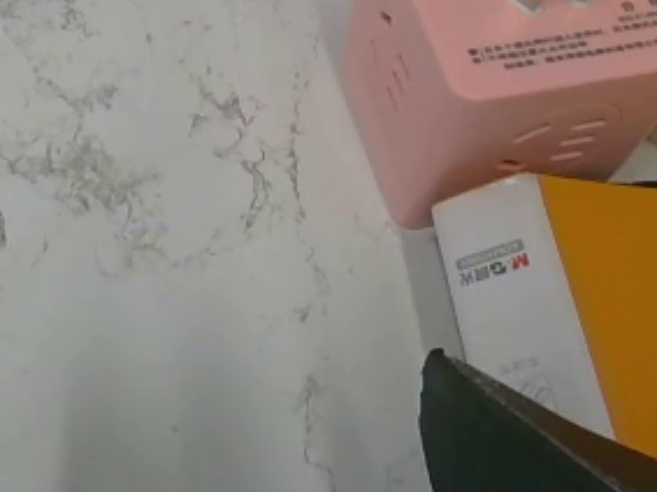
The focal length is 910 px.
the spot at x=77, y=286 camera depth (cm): 22.0
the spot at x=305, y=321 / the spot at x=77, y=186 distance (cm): 7.0
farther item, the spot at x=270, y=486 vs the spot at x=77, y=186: spot at x=77, y=186
